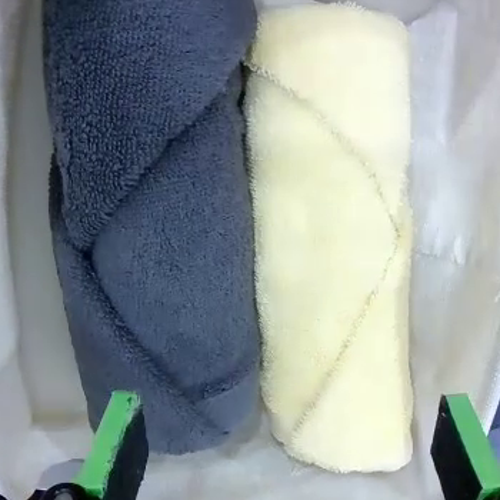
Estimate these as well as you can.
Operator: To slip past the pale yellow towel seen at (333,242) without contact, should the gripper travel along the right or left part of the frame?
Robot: Left
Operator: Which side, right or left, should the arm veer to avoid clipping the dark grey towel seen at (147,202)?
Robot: Right
